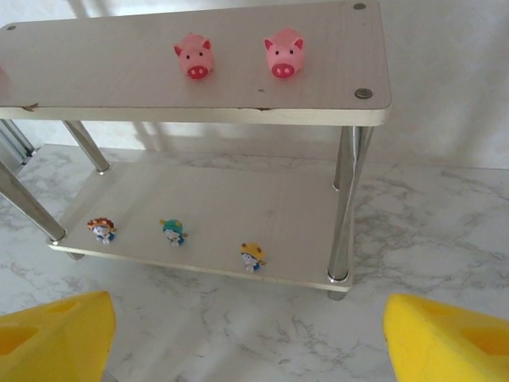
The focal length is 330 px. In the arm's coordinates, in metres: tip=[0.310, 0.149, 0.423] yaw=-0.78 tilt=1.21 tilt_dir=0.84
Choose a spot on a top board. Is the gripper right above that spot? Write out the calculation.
Top board: pixel (107, 69)
Going straight down, the gripper lands: below the image
Offset right in the image ≈ -0.152 m
Offset up in the image ≈ 0.273 m
Image right, in the arm's axes = (cos(yaw), sin(yaw)) = (cos(-0.78), sin(-0.78)) = (0.711, -0.703)
Image up, in the arm's axes = (-sin(yaw), cos(yaw)) = (0.703, 0.711)
Move = offset right · image right + offset up · image up = -0.152 · (0.711, -0.703) + 0.273 · (0.703, 0.711) = (0.084, 0.301) m
New position = tip + move = (0.310, 0.149) + (0.084, 0.301) = (0.394, 0.450) m
Distance to move = √(0.084² + 0.301²) = 0.313 m
Lined up (within 0.02 m)? 0.313 ≥ 0.02, so no
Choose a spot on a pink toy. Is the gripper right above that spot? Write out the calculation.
Pink toy: pixel (284, 52)
Going straight down, the gripper lands: below the image
Offset right in the image ≈ 0.023 m
Offset up in the image ≈ 0.216 m
Image right, in the arm's axes = (cos(yaw), sin(yaw)) = (cos(-0.78), sin(-0.78)) = (0.711, -0.703)
Image up, in the arm's axes = (-sin(yaw), cos(yaw)) = (0.703, 0.711)
Move = offset right · image right + offset up · image up = 0.023 · (0.711, -0.703) + 0.216 · (0.703, 0.711) = (0.168, 0.137) m
New position = tip + move = (0.310, 0.149) + (0.168, 0.137) = (0.478, 0.286) m
Distance to move = √(0.168² + 0.137²) = 0.217 m
Lined up (within 0.02 m)? 0.217 ≥ 0.02, so no
